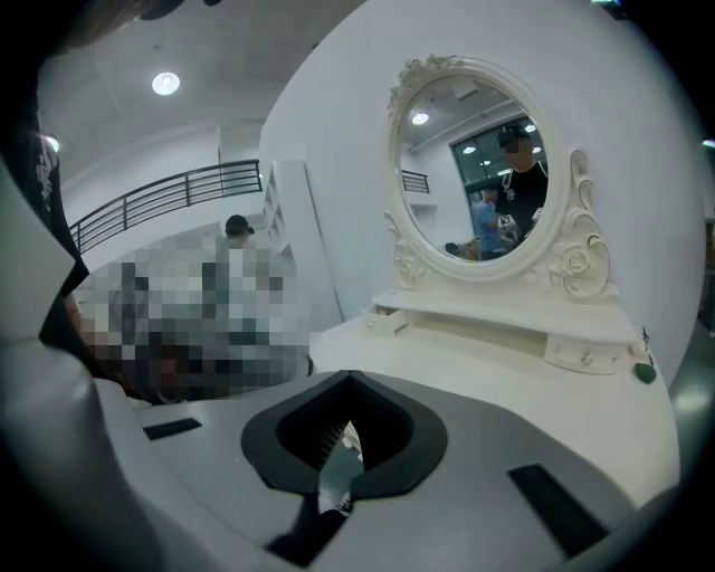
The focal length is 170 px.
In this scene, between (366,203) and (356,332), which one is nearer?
(356,332)

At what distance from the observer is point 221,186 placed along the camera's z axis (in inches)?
102.43

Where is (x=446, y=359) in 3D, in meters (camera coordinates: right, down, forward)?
(0.218, 0.175, 0.364)

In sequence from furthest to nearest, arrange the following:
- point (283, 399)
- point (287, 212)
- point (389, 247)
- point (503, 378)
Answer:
point (287, 212), point (389, 247), point (503, 378), point (283, 399)

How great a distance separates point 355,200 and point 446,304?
661mm

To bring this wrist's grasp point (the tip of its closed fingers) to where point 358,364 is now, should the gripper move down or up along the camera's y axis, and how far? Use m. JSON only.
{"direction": "down", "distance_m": 0.159}

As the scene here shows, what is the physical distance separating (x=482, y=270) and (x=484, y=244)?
78 millimetres

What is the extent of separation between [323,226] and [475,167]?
1.023 metres

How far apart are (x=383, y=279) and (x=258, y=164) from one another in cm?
388.3

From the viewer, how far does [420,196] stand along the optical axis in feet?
1.725

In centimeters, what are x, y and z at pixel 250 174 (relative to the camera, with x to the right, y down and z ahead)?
(-223.9, -238.4, 284.9)

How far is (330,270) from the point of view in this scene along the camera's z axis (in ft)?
4.261

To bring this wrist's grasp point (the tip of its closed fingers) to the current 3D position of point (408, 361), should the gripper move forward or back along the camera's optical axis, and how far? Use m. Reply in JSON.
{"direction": "forward", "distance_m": 0.290}

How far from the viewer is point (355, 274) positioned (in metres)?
1.012

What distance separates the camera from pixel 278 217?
4.059ft

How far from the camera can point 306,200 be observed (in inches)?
46.33

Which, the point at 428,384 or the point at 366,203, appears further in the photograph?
the point at 366,203

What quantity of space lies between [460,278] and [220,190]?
4212mm

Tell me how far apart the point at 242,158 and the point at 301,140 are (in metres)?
3.132

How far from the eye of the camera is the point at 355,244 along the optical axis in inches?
36.22

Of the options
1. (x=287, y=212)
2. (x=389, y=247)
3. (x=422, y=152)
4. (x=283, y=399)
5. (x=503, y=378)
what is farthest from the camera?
(x=287, y=212)

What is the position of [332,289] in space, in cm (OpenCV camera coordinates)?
(-19.0, 2.2, 131.9)

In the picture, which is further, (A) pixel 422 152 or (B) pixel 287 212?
(B) pixel 287 212

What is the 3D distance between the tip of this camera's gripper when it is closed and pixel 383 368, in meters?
0.334

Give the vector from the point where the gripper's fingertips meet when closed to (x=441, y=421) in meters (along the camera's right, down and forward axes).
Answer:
(0.037, -0.005, -0.060)

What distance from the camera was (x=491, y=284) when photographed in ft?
1.279

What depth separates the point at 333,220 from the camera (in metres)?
1.048
